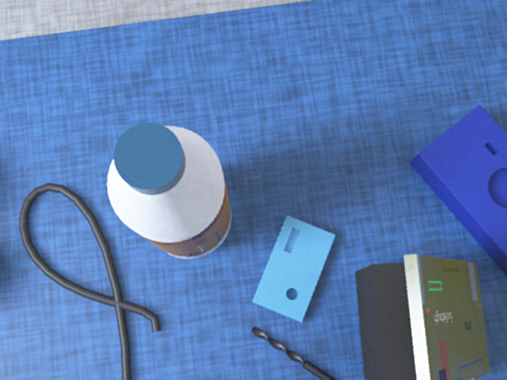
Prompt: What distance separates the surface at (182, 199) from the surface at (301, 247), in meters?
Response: 0.151

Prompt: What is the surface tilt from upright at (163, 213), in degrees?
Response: 26

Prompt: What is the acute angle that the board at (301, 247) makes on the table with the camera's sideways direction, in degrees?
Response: 68

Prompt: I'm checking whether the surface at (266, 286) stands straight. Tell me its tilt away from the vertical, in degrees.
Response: 90

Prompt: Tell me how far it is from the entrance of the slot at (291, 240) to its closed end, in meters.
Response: 0.003

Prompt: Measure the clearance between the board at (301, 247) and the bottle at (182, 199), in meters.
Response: 0.034

